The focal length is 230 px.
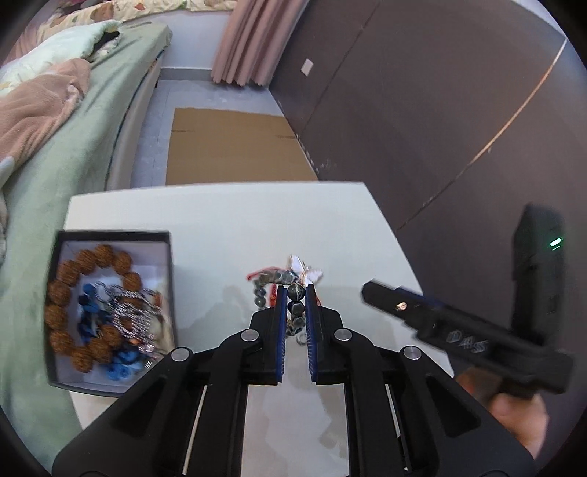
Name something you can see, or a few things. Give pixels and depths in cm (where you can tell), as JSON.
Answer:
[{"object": "grey-blue stone bead bracelet", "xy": [294, 294]}, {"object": "black open jewelry box", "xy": [110, 312], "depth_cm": 13.1}]

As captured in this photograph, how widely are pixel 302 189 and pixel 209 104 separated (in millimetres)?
1188

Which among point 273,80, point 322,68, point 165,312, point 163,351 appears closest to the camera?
point 163,351

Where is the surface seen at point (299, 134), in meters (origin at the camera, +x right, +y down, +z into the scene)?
(0.036, -0.568, 1.180)

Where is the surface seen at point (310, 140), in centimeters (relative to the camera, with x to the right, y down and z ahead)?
(8.9, -49.9, 110.7)

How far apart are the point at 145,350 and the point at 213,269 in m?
0.104

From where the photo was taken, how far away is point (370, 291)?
0.152 metres

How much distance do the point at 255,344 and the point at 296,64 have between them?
1.526 m

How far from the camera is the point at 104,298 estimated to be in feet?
0.458

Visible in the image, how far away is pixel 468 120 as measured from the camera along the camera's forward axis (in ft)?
1.420

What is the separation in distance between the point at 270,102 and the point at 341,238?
56.93 inches

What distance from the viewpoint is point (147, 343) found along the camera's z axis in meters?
0.125

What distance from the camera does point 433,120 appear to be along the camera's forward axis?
0.534m

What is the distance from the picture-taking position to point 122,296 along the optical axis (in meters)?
0.139

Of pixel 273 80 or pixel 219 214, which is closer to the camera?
pixel 219 214

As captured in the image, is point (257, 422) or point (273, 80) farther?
point (273, 80)

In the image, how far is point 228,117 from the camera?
1.096 metres

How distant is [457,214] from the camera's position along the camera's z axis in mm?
520
